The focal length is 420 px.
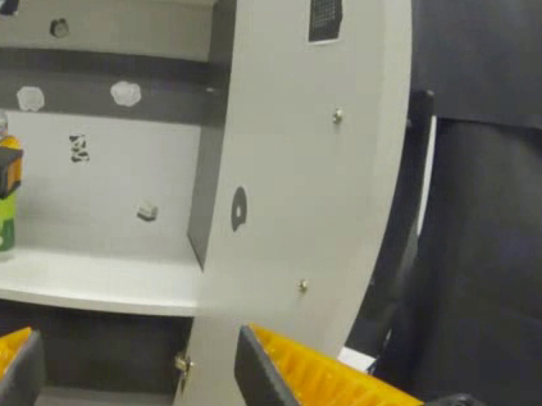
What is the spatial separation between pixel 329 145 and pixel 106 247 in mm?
408

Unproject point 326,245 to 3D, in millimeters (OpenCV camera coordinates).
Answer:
(27, 23, 198)

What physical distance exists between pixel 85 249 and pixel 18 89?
29.3 centimetres

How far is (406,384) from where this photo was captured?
0.98 m

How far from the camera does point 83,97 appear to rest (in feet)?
1.74

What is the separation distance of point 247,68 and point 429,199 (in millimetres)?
808

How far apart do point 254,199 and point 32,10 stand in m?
0.49

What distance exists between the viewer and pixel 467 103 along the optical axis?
0.85m

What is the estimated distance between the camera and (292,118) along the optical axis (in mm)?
245

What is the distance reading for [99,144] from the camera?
0.55m

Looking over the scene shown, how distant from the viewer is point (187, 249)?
569 mm

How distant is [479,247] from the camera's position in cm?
83.6

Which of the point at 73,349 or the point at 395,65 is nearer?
the point at 395,65

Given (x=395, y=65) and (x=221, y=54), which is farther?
(x=221, y=54)

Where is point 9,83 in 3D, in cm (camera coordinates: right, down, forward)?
(-37.6, -20.3, 49.3)

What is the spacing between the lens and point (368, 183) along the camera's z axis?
0.555ft

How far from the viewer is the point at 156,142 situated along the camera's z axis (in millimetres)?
574

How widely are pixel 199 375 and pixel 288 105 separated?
30.8 centimetres

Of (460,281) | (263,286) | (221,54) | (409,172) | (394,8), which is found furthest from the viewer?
(460,281)

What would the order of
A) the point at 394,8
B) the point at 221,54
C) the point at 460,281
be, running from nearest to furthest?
the point at 394,8 → the point at 221,54 → the point at 460,281

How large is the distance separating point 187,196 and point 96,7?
35.5 centimetres

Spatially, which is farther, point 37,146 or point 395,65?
point 37,146

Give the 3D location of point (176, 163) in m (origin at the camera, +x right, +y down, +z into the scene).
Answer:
(-0.138, -0.066, 0.590)
